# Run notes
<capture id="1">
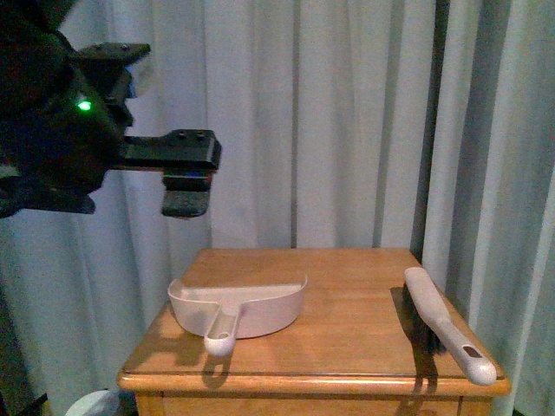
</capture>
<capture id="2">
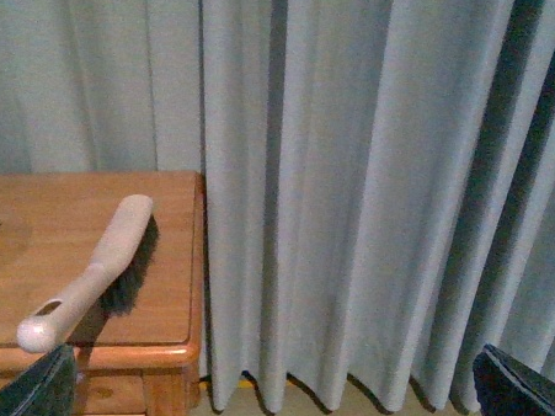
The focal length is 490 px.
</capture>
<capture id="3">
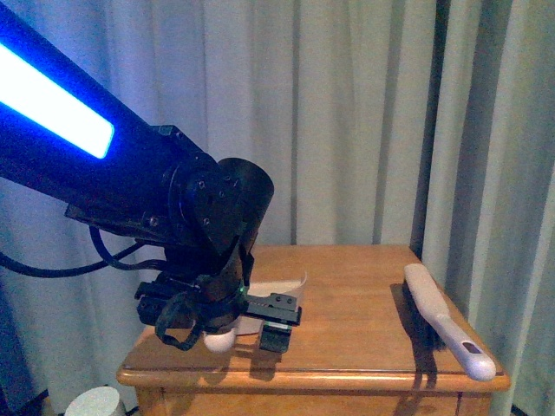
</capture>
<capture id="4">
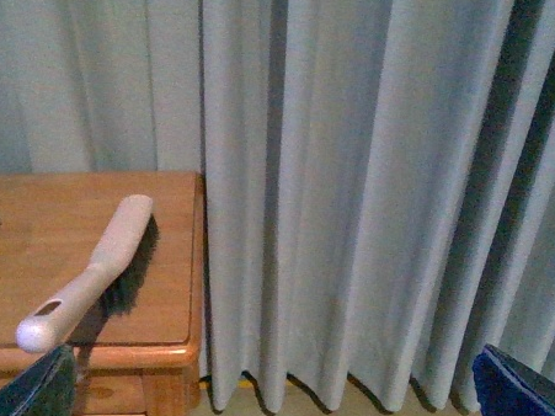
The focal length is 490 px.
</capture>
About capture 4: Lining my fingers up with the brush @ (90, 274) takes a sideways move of 12 cm to the left.
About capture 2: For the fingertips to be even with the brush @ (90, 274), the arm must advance 25 cm.
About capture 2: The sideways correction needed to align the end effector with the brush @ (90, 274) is 12 cm to the left.
